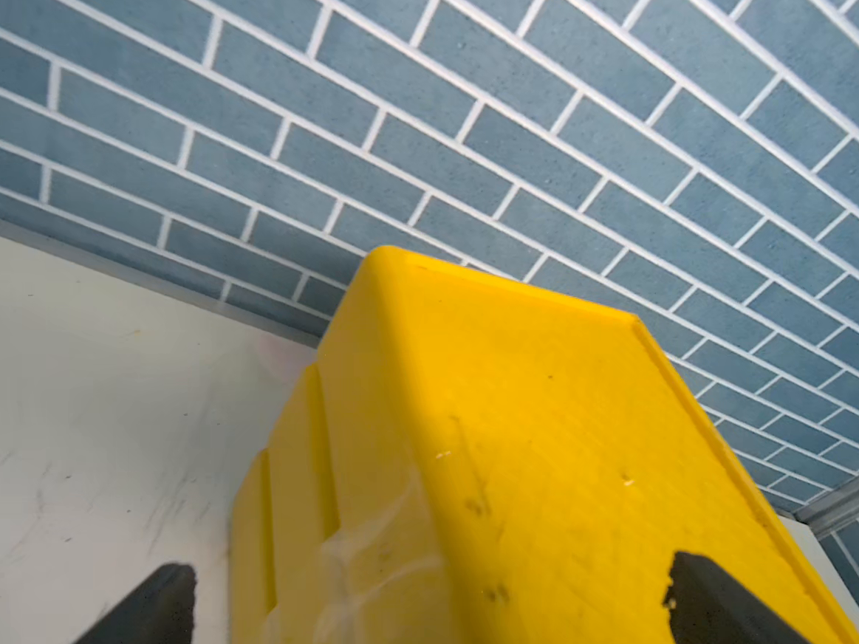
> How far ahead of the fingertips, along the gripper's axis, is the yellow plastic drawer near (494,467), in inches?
Around 2.2 inches forward.
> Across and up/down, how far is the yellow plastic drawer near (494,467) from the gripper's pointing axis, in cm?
The gripper should go 2.0 centimeters right and 3.5 centimeters down.
